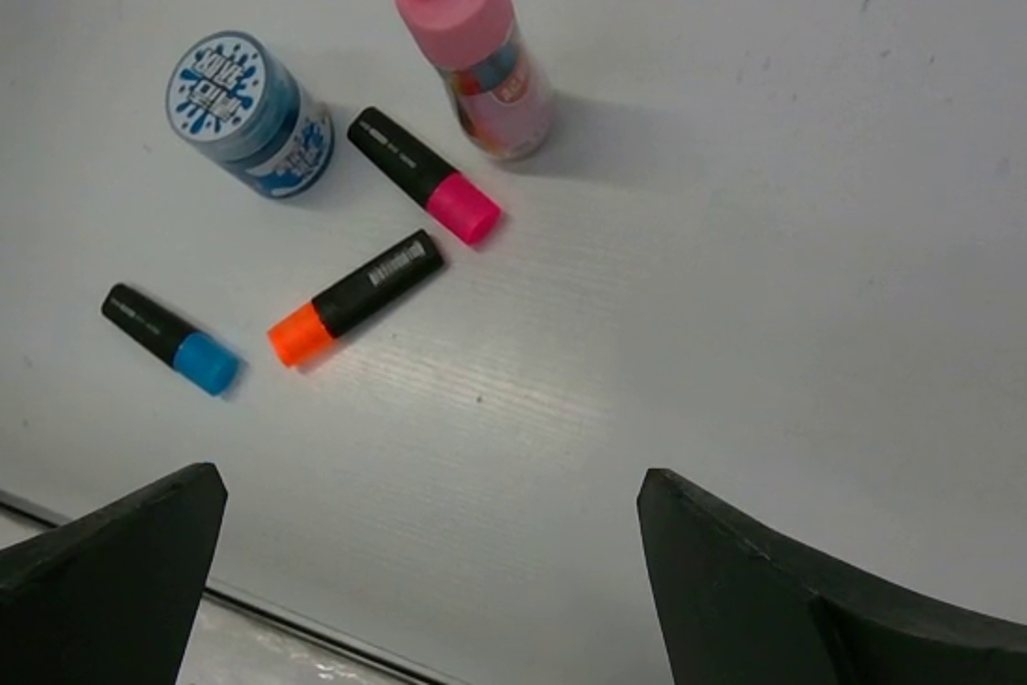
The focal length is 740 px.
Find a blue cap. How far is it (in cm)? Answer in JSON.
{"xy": [204, 361], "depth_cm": 41.7}
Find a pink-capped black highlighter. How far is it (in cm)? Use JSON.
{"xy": [441, 189], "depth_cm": 38.3}
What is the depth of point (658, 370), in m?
0.351
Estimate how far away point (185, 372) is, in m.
0.420
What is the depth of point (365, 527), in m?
0.386
